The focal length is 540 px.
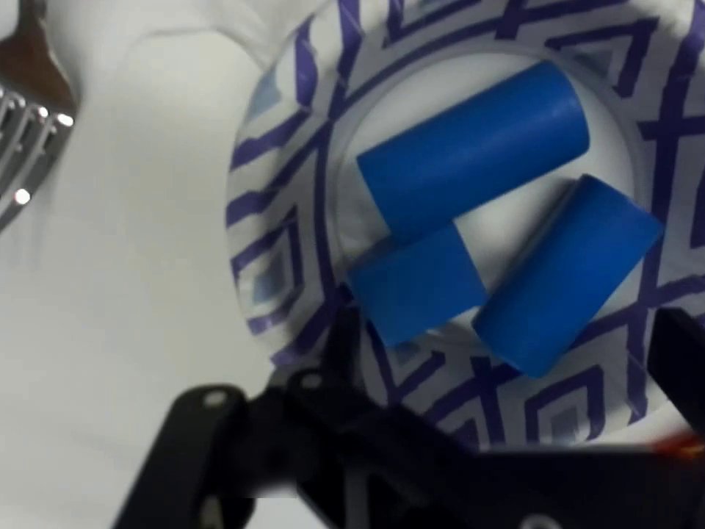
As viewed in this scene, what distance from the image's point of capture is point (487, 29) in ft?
0.495

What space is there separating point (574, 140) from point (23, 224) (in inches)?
6.95

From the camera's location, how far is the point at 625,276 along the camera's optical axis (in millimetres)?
167

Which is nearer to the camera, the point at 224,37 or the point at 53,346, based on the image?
the point at 224,37

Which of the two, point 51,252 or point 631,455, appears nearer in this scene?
point 631,455

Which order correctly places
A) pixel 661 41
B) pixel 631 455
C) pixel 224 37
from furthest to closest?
1. pixel 224 37
2. pixel 661 41
3. pixel 631 455

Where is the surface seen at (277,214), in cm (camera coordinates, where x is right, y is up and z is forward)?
(-2.1, 1.4, 15.6)

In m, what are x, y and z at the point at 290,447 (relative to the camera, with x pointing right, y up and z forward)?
(-0.013, -0.039, 0.116)

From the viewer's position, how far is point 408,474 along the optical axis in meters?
0.081

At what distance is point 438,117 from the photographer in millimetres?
162

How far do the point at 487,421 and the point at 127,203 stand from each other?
0.457ft

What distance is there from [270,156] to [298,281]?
0.040 metres

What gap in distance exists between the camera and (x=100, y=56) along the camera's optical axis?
16.8cm

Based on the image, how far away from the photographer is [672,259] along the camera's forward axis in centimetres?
16.7

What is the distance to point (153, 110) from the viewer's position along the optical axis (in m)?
0.172

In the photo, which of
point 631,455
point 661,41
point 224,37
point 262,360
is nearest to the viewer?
point 631,455

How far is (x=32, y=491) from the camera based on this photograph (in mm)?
219

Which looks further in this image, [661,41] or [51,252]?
[51,252]

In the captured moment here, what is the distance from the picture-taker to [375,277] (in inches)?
6.72

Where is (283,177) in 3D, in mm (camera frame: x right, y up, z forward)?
(-19, 24, 152)

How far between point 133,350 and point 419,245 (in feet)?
0.358

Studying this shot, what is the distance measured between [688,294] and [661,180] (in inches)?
1.48

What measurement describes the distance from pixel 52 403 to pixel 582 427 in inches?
7.38
